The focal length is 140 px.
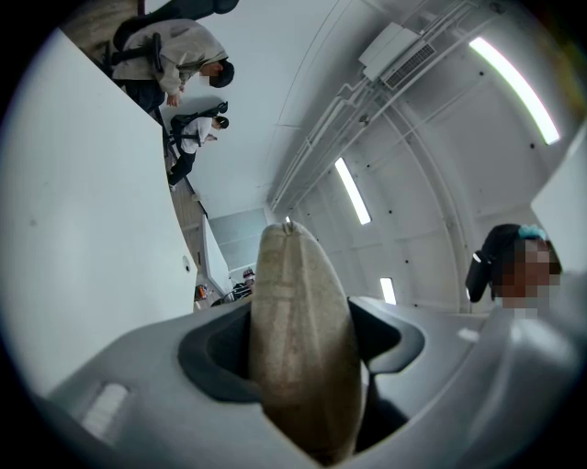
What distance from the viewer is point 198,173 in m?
2.587

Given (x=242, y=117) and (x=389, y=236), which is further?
(x=389, y=236)

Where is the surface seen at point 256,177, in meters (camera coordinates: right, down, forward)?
(-1.023, -1.569, 3.604)

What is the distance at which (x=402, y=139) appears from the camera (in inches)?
56.08

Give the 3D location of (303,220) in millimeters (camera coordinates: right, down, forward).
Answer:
(380, -520, 5159)

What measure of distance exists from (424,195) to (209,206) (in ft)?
17.137

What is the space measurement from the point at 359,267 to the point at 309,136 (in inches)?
129.08

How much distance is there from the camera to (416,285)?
1.972 meters

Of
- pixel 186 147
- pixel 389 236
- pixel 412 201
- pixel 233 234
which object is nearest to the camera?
pixel 186 147

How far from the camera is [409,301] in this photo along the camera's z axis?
2.125 metres

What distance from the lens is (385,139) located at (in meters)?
1.827

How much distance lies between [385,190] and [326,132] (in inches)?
65.47

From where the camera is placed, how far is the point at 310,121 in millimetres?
2332

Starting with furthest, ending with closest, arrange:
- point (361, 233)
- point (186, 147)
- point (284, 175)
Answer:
point (284, 175)
point (361, 233)
point (186, 147)

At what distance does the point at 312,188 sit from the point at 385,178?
2422 millimetres

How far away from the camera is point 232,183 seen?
3.429 metres

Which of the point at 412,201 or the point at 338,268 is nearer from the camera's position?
the point at 412,201

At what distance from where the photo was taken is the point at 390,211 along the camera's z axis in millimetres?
2206

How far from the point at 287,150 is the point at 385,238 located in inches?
115.92

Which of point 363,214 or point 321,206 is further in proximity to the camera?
point 321,206

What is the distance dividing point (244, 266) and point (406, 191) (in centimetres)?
475.4

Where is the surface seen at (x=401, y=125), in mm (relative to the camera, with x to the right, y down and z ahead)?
(1628, -1668, 1405)

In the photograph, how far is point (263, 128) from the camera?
220.0 cm
